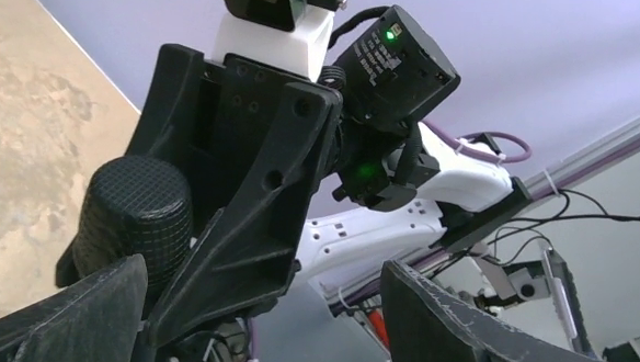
<question>Say which is nearer to the lens: the spot at (167, 203) or the spot at (84, 55).</question>
<answer>Going with the spot at (167, 203).</answer>
<question>For my depth test, please say which of the spot at (639, 261) and the spot at (161, 89) is the farther object.</question>
<answer>The spot at (639, 261), I'd say.</answer>
<question>What is the distance between the camera and the spot at (420, 168)? In cm, please.</question>
<answer>The camera is 36.4 cm from the spot at (420, 168).</answer>
<question>For this image, is the camera closer to the spot at (178, 195) or not, when compared with the spot at (319, 332)? Reply YES or NO.</question>
<answer>YES</answer>
